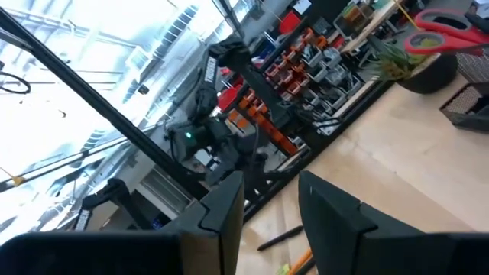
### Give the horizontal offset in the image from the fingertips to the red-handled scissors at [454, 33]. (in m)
About 0.268 m right, I think.

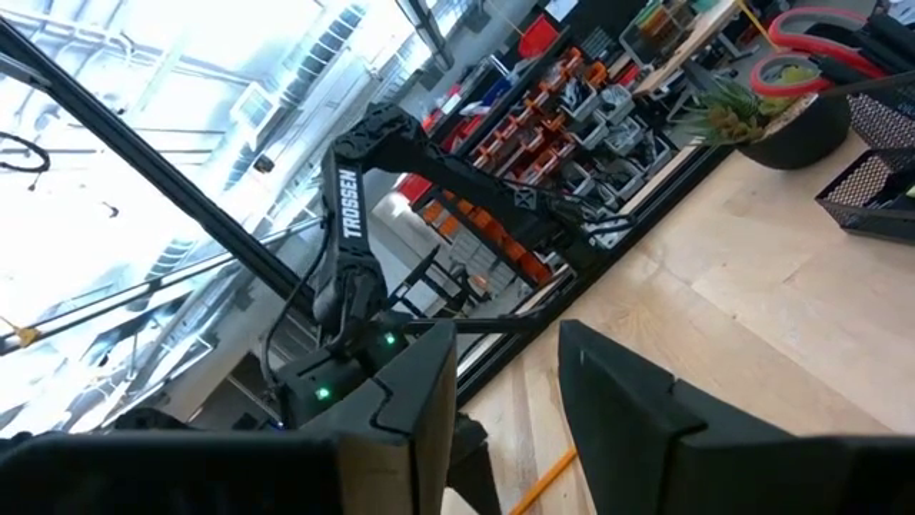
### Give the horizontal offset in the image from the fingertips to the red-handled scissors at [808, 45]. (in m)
About 0.246 m right, I think.

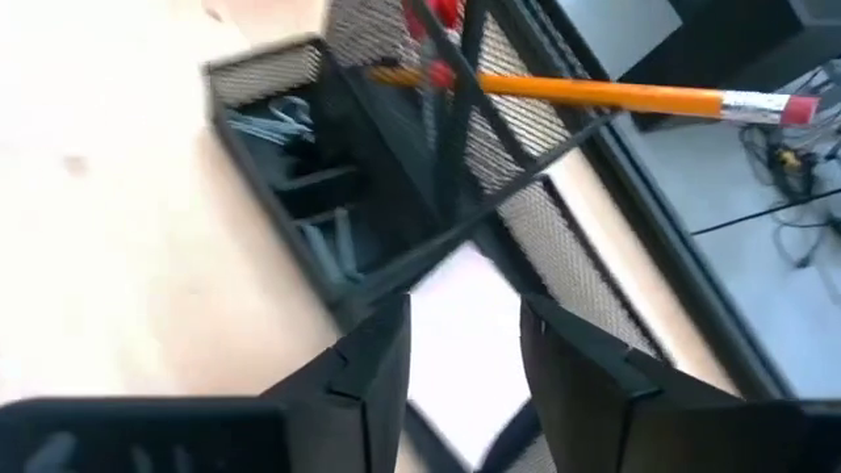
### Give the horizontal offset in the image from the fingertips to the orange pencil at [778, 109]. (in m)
About 0.088 m right, I think.

